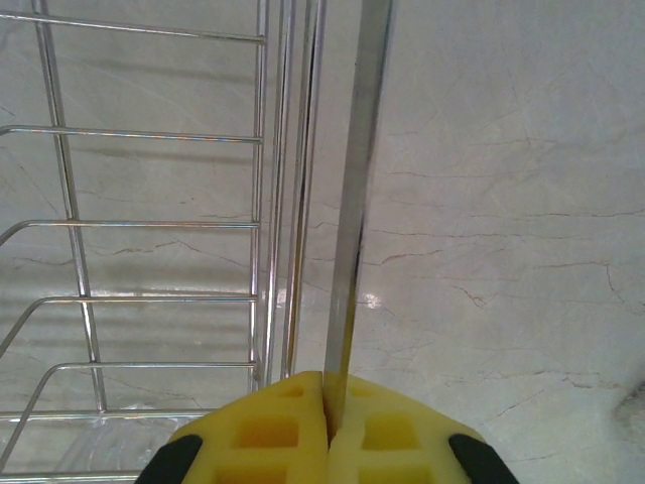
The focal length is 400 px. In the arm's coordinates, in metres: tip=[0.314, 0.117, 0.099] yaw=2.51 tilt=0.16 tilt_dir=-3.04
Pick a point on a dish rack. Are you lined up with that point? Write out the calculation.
Dish rack: at (260, 297)
Spot straight below the gripper: (299, 257)
Error right in the picture ~ -0.018 m
Error up in the picture ~ -0.021 m
Picture right, in the arm's axes = (cos(yaw), sin(yaw)) = (cos(2.51), sin(2.51)) = (-0.807, 0.590)
Picture up, in the arm's axes = (-sin(yaw), cos(yaw)) = (-0.590, -0.807)
Move = error right * picture right + error up * picture up = -0.018 * (-0.807, 0.590) + (-0.021) * (-0.590, -0.807) = (0.027, 0.006) m
Target = tip + move = (0.314, 0.117) + (0.027, 0.006) = (0.341, 0.123) m
Distance to move = sqrt(0.027**2 + 0.006**2) = 0.028 m
Lined up (within 0.02 m)? 0.028 >= 0.02, so no
